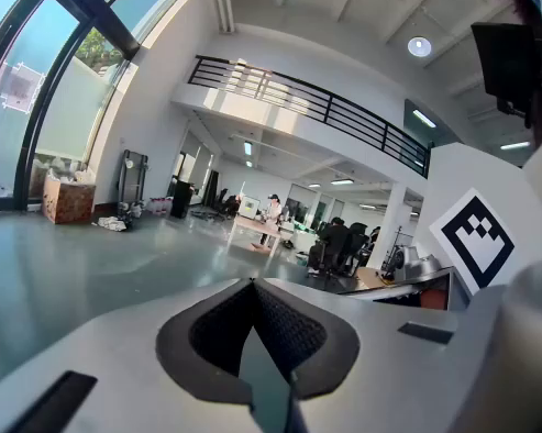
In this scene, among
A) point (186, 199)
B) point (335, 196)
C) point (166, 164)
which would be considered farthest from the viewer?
point (335, 196)

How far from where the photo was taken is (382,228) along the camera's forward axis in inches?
138.65

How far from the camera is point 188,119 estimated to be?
3522 millimetres

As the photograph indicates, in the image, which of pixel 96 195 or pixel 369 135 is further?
pixel 369 135

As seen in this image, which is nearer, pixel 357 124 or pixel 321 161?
pixel 357 124

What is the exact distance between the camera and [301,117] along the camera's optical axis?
285.6cm

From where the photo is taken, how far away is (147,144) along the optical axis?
2.45 meters

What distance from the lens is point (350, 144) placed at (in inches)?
117.67

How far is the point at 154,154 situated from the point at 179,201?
4.980 feet

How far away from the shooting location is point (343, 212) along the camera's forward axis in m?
5.87

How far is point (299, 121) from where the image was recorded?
2863 mm

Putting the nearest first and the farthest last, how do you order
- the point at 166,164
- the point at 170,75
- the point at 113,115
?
1. the point at 113,115
2. the point at 170,75
3. the point at 166,164

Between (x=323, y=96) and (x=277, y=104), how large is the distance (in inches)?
40.46

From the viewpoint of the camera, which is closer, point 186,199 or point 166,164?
point 166,164

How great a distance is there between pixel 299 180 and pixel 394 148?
2.94 metres

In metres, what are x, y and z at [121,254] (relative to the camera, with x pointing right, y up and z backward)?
(-1.517, -0.435, -1.314)

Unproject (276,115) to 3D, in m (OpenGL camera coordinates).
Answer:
(0.143, 1.880, -2.811)

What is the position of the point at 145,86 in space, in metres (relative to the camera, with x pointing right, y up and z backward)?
(-1.952, 2.070, -1.729)

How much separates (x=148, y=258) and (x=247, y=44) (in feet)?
14.86

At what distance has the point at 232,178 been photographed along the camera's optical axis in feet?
17.62

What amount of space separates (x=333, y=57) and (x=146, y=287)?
5.12 metres

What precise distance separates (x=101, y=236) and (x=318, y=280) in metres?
3.16

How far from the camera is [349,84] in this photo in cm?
289.3
